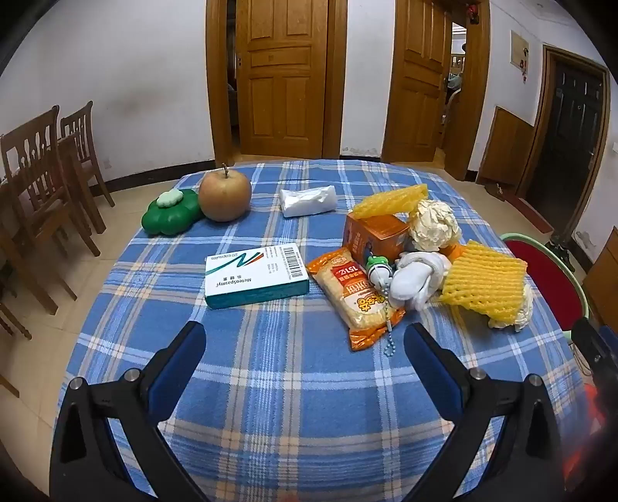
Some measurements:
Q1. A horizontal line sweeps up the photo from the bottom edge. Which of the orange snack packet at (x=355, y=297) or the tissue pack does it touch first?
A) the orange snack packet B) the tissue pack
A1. A

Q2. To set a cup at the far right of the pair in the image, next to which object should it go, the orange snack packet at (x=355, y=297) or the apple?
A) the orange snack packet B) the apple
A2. A

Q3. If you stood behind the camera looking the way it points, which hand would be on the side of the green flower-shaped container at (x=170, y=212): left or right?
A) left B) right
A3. A

